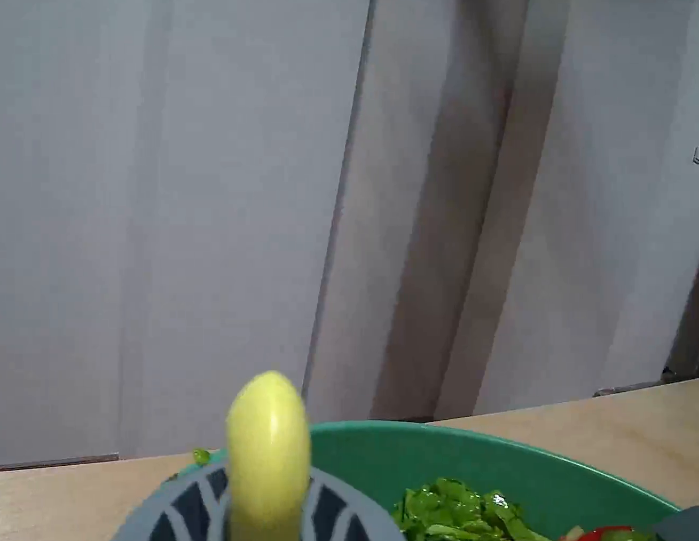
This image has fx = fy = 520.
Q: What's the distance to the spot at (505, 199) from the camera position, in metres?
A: Maybe 1.96 m.
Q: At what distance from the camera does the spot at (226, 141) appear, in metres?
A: Approximately 1.22 m.
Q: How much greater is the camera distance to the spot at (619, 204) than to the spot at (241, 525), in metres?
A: Roughly 2.10 m.
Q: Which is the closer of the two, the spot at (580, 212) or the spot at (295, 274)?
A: The spot at (295, 274) is closest.
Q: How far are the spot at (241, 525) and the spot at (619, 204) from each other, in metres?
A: About 2.40 m, straight-line.
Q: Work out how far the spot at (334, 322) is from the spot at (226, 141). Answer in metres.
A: About 0.78 m, straight-line.
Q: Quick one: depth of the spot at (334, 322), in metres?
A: That's 1.78 m.
